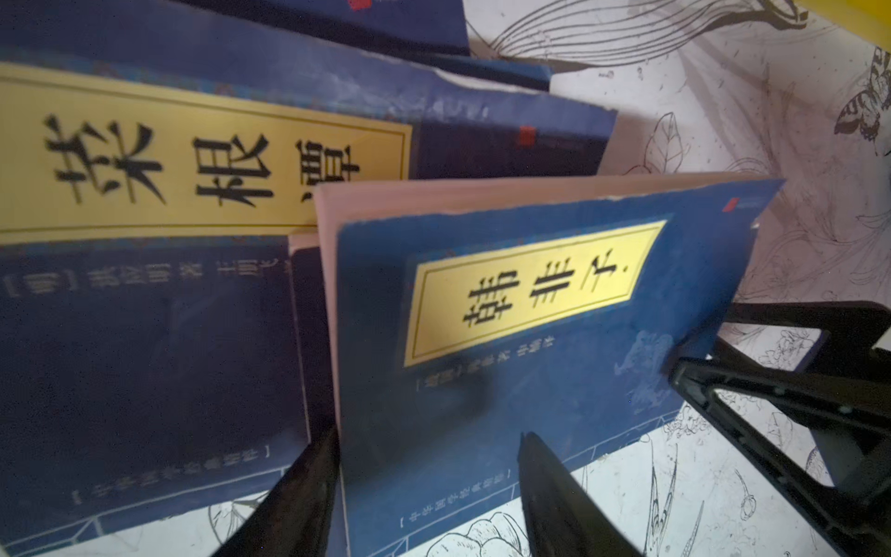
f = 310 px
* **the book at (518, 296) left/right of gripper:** right
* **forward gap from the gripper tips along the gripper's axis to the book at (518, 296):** 1.7 cm
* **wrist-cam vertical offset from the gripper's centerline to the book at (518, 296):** 4.1 cm up
